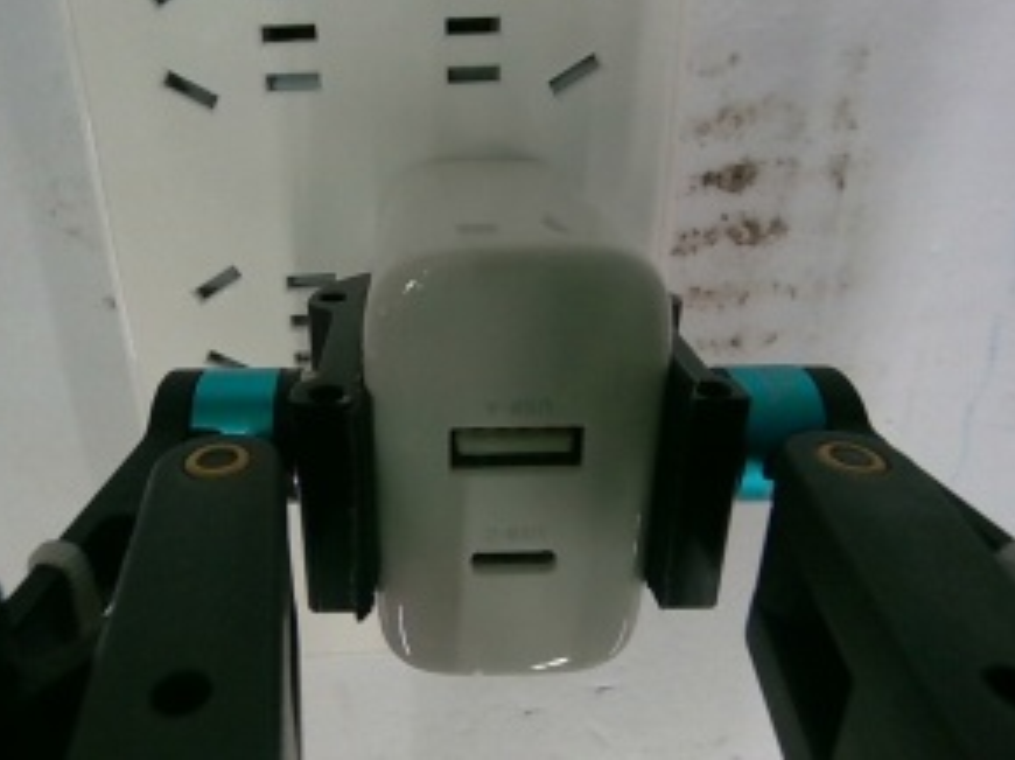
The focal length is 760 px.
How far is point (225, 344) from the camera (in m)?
0.12
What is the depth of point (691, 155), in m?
0.14
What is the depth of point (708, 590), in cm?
8.9
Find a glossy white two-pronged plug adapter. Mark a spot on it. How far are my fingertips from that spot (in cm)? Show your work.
Where the fingertips would meet: pixel (472, 383), depth ≈ 11.2 cm
Glossy white two-pronged plug adapter: pixel (519, 313), depth ≈ 8.0 cm
Ahead = object depth − fingertip depth = 8.0 − 11.2 = -3.2 cm
Right of the fingertips ≈ 0.3 cm
Down from the fingertips ≈ -0.9 cm
Distance = √(ahead² + right² + down²) = √((-3.2)² + 0.3² + (-0.9)²) = 3.3 cm
